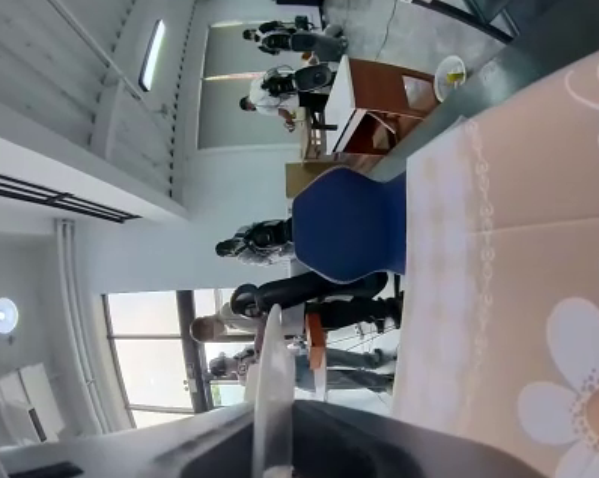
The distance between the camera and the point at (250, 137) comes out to 3.81 metres.
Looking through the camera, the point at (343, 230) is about 0.90 metres away.
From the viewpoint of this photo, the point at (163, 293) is 3.60 metres away.
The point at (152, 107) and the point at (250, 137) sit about 1.60 metres from each other.
